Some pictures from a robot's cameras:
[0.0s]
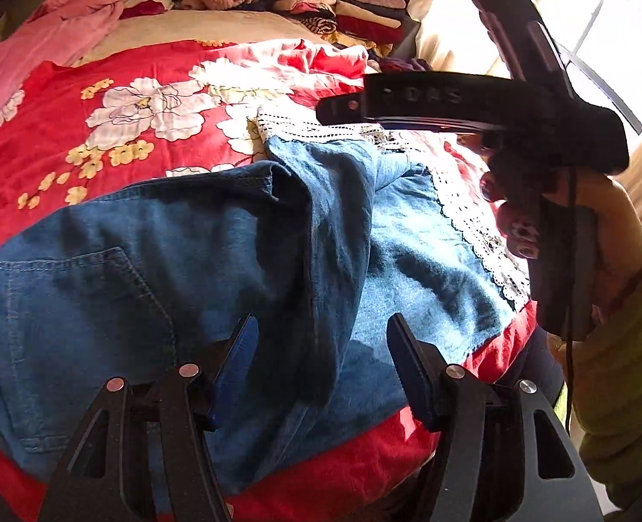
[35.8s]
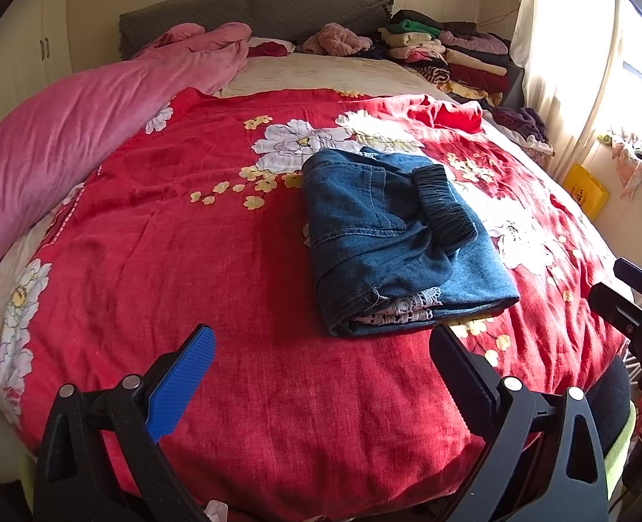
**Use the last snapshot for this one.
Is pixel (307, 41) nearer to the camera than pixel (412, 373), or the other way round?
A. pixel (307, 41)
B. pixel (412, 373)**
B

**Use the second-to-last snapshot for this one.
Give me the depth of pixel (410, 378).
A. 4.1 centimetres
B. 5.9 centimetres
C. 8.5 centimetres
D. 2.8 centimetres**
C

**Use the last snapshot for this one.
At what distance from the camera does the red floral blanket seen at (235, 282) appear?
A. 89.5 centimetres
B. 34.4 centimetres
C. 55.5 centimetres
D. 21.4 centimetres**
D

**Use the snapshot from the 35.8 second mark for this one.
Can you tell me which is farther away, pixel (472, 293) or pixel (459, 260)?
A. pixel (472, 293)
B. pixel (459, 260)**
B

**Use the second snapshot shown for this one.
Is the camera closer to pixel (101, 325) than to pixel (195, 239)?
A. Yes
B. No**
A

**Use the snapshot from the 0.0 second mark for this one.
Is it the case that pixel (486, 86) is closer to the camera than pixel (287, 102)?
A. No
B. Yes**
B

